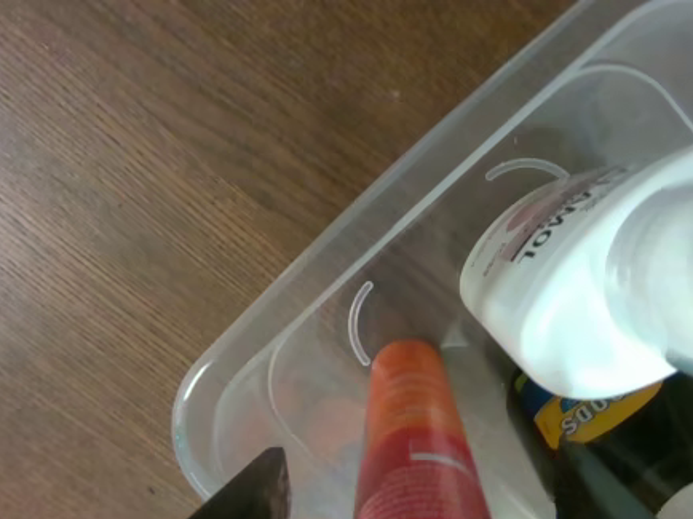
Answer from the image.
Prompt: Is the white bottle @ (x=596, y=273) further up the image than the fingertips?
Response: yes

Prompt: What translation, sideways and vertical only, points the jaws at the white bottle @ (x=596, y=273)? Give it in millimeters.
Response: right: 34, then up: 36

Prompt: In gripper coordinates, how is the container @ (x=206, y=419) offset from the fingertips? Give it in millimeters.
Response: left: 35, then up: 10, then forward: 3

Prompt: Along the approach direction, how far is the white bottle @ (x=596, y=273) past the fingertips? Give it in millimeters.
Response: 11

